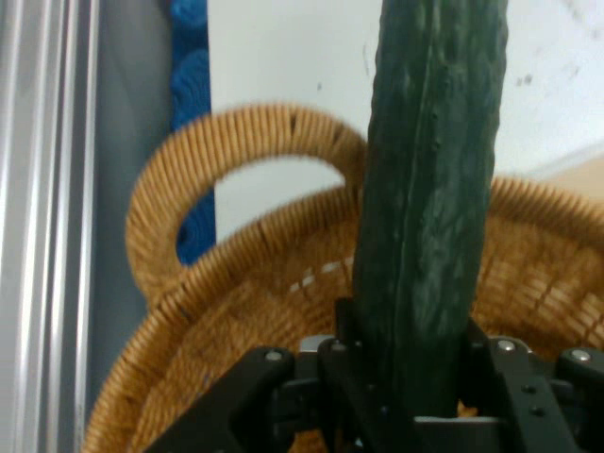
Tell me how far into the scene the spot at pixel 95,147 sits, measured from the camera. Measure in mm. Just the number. 444
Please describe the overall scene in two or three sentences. A black gripper holds a long, dark green cucumber above a round, brown woven basket with a looped handle. Behind the basket there are a white surface and a blue textured item, and a silver metallic edge runs along the left side of the view.
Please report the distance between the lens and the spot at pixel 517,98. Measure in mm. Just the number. 331
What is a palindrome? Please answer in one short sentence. A palindrome is a word or phrase that reads the same forwards and backwards.
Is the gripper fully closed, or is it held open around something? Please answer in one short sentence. The gripper is held partly open around an object between its fingers.
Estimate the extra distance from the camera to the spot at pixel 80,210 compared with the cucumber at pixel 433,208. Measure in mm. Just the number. 282
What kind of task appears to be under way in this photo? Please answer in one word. Grasping
